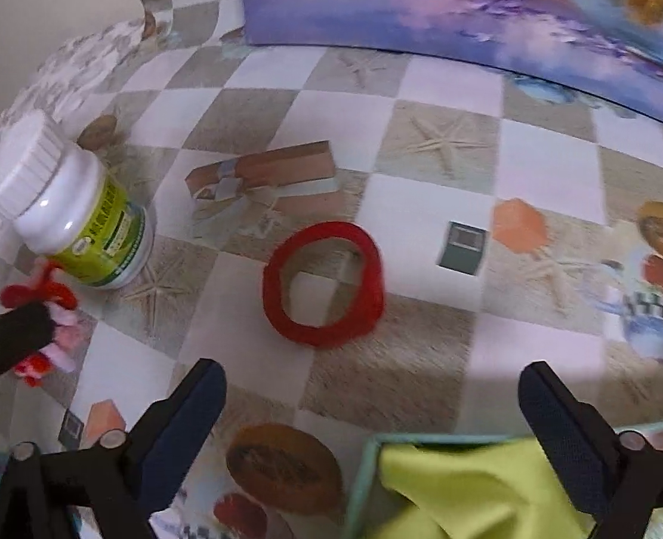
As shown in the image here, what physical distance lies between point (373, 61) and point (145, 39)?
0.931ft

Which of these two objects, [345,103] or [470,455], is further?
[345,103]

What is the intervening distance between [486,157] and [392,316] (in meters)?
0.10

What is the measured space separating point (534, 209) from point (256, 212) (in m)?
0.15

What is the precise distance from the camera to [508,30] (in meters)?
0.18

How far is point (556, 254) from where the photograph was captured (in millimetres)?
155

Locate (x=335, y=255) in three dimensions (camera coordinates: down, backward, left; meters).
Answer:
(-0.007, -0.176, -0.002)

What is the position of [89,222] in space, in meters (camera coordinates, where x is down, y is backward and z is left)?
(-0.020, -0.144, 0.114)

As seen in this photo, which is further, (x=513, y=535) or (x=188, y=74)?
(x=188, y=74)

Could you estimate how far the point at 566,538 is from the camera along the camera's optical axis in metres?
0.09

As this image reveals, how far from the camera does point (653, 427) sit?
0.10 metres

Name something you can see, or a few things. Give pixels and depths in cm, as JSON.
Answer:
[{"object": "white bottle", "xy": [70, 218], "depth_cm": 13.4}, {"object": "toy", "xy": [66, 295], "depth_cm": 12.3}, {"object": "pale green box", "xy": [363, 504], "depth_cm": 11.0}, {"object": "yellow-green cloth", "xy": [458, 522], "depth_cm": 10.2}]

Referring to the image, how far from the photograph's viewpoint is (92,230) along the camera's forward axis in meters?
0.15

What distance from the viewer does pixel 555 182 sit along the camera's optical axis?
0.556ft

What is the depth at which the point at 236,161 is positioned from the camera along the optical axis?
0.21 meters

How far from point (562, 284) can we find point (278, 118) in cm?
19.1

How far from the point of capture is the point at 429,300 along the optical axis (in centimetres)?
15.9

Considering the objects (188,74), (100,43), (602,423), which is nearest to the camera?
(602,423)
